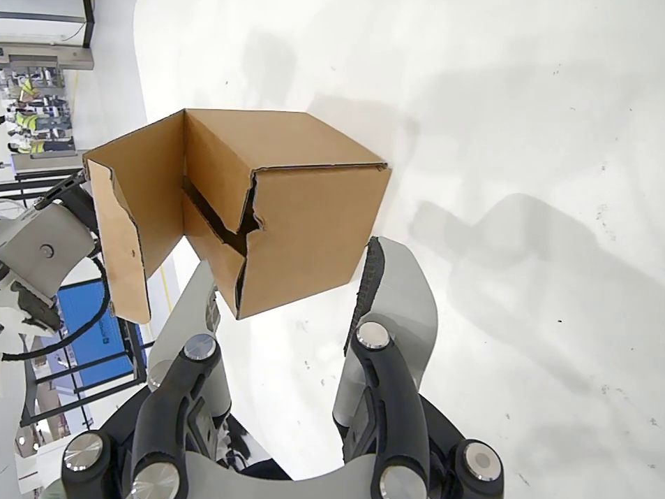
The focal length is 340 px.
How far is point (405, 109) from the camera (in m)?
0.157
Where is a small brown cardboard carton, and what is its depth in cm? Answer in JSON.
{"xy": [272, 197], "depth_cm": 13.6}
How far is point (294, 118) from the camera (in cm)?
19.4
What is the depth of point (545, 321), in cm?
12.7
